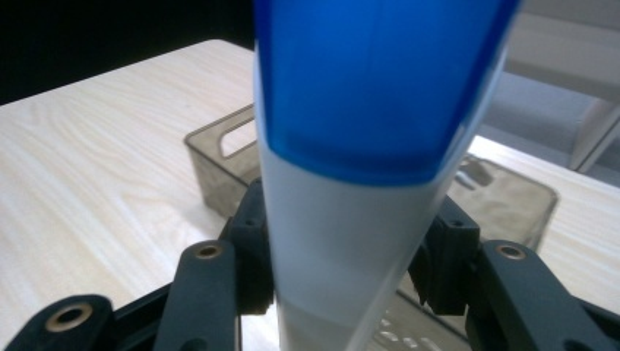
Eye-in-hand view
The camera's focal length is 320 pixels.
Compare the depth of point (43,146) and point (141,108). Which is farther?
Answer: Point (141,108)
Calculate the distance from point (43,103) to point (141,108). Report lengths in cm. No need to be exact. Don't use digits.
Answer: Fourteen centimetres
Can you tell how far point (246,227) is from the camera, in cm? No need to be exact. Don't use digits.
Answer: Eight centimetres
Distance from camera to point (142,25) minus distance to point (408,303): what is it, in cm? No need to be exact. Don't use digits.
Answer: Ninety-one centimetres
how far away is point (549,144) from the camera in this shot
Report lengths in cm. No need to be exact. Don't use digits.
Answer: One hundred sixty-five centimetres
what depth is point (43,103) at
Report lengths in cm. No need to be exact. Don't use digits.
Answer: Forty-four centimetres
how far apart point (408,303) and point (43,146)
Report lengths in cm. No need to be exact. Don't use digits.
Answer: Forty-three centimetres
